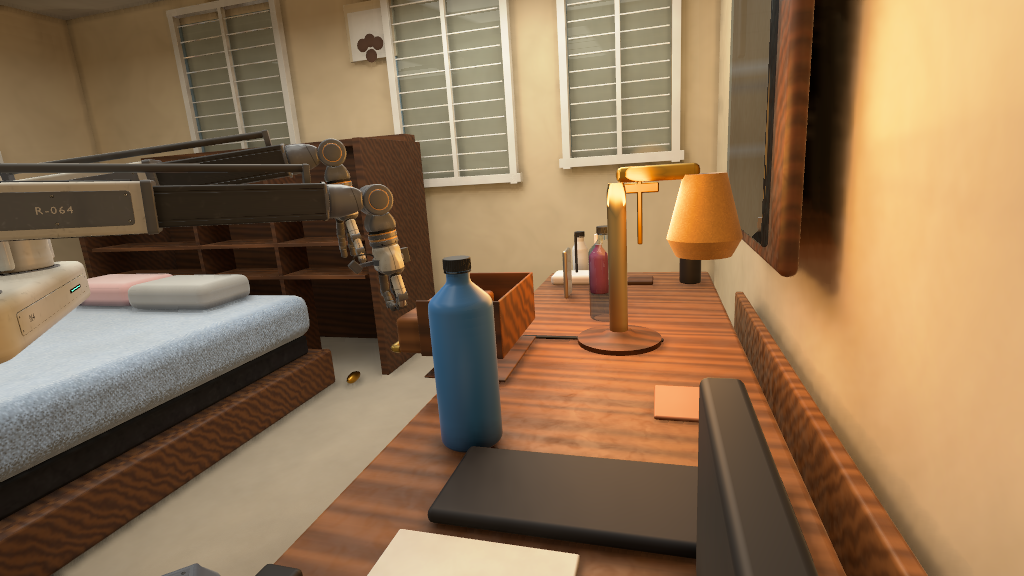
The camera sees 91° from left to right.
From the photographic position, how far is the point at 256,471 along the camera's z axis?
2.223 m

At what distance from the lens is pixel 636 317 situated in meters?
1.430

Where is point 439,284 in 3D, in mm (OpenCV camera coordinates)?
(-563, -27, 3958)

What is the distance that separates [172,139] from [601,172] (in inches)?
142.72

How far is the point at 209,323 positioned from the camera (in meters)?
2.430

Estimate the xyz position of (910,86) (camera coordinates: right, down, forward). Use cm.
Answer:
(58.7, -29.7, 75.1)

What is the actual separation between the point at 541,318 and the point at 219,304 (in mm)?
2103

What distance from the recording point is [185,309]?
2.722 metres

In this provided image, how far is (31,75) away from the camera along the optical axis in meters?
4.094

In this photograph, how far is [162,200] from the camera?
851 millimetres

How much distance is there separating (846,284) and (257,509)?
208.2 centimetres

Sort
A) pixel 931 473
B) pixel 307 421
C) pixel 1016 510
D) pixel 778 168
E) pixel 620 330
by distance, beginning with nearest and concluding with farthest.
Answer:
pixel 1016 510, pixel 931 473, pixel 778 168, pixel 620 330, pixel 307 421

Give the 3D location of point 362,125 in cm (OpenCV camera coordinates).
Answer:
(-112.2, -122.0, 382.4)

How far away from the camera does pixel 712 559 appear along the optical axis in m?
0.366

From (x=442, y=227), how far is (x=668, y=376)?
3.007 meters

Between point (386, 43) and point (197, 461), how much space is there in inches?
112.31

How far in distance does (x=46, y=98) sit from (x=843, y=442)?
581.4 centimetres

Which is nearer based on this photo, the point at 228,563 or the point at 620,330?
the point at 620,330

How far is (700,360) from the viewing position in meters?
1.094

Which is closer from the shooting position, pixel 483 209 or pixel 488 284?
pixel 488 284

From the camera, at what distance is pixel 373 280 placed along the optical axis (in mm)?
3092

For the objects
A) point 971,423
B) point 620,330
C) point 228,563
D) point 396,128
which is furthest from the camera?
point 396,128
